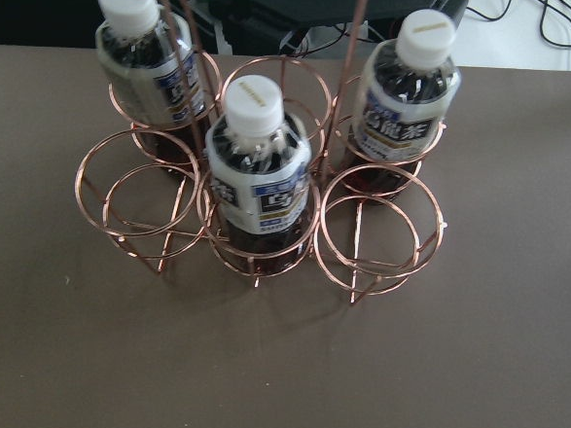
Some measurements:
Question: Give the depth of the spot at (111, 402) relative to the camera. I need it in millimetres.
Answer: From the viewpoint of this photo, the spot at (111, 402) is 395 millimetres away.

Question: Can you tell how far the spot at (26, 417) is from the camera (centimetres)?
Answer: The z-distance from the camera to the spot at (26, 417) is 38.6 centimetres.

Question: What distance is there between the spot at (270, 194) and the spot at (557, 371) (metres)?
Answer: The estimated distance from the spot at (557, 371) to the spot at (270, 194) is 0.342 metres.

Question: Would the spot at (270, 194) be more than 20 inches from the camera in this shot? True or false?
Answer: false

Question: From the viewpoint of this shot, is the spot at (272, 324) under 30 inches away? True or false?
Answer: true

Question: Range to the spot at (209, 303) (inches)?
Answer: The spot at (209, 303) has a depth from the camera of 17.0 inches.

